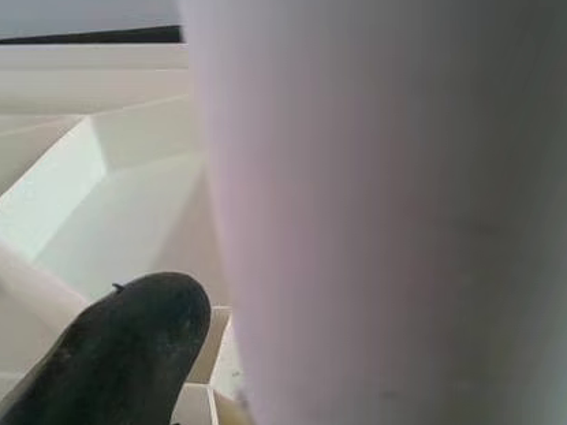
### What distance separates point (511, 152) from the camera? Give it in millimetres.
~44 millimetres

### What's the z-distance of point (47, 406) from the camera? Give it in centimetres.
~6.2 centimetres

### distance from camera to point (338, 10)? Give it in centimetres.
~4.2 centimetres

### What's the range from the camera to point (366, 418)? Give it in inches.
~2.1 inches

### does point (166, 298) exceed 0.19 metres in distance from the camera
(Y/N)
N

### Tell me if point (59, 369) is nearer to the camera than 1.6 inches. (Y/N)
N

